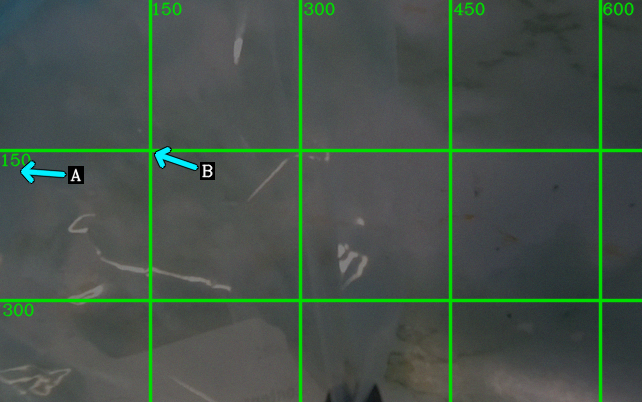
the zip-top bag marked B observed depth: 168 mm.
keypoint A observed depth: 197 mm.
